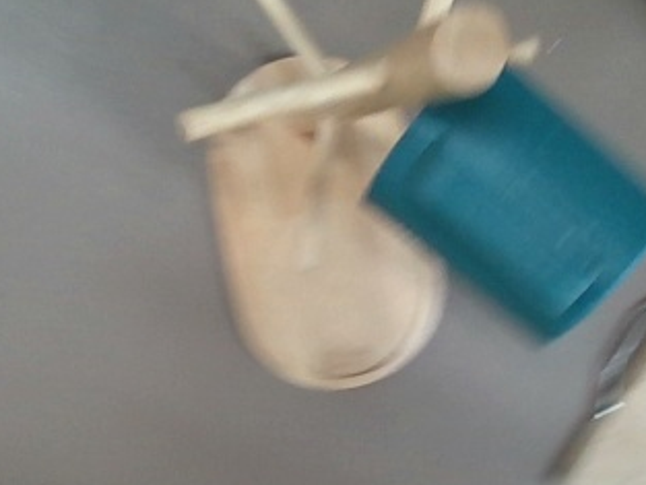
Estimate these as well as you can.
Quick check: how far is the cup at (523, 201) from the surface at (576, 438)? I need it in mm. Answer in a sentence. It's about 373 mm.
Along the camera's depth axis, how much farther is the stand at (327, 236) than the cup at (523, 201)? I need it in mm. Tell me briefly. by 245 mm
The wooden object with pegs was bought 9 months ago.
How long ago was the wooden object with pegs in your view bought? It was bought 9 months ago.
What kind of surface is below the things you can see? A plain grey surface
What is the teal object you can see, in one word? Cup
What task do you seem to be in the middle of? Hanging a cup on a rack
